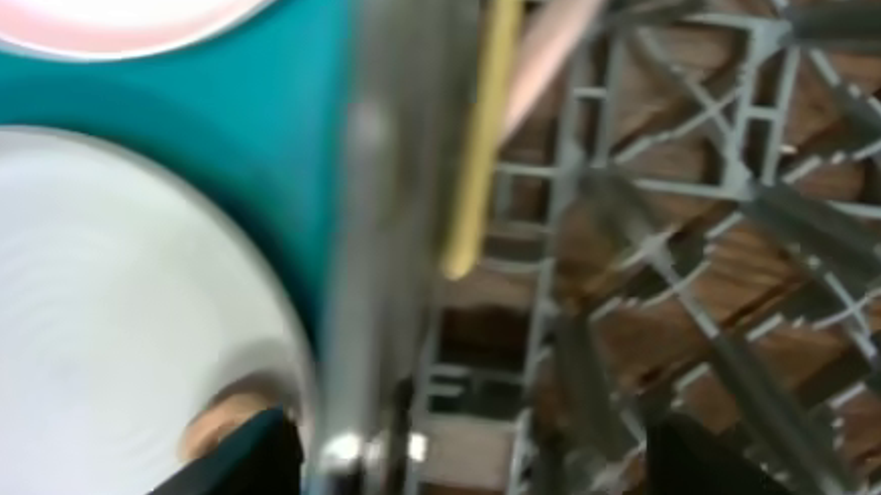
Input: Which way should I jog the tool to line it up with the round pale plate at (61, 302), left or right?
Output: Left
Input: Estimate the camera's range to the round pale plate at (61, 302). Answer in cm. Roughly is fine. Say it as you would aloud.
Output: Twenty-three centimetres
